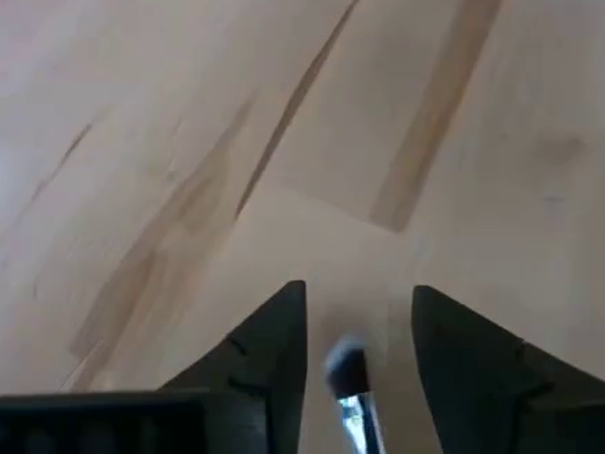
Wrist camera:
How far is point (118,136) to point (515,150)? Report lengths in centimeters. Format: JSON

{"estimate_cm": 11.6}

How far is point (551,67) to point (454,28)? Report lengths in centimeters. Format: JSON

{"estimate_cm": 3.2}

How far is point (415,114) to point (35,42)? Report lengths in centimeters. Format: JSON

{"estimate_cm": 12.5}

What is the depth value of point (515,150)? Report lengths in centimeters. Format: JSON

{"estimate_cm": 12.5}

In this picture, how far from the camera is point (35,42)? Report lengths in centimeters. Format: JSON

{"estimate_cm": 15.0}

